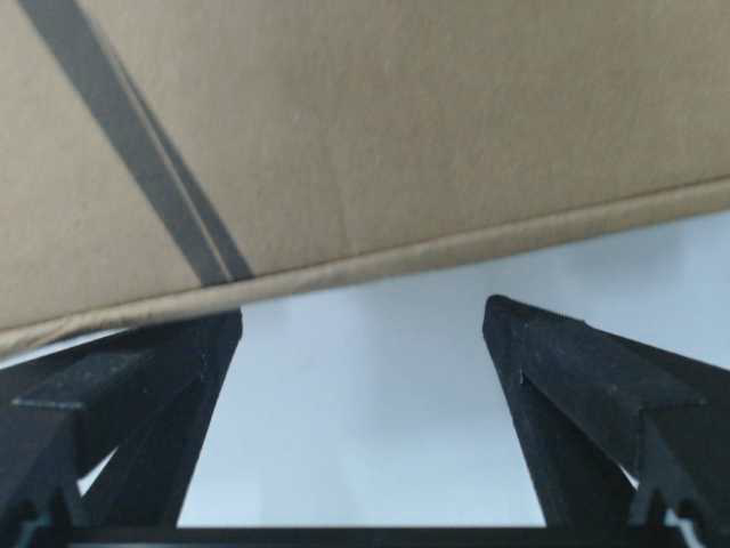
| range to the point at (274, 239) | 12 cm |
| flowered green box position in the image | not in the image |
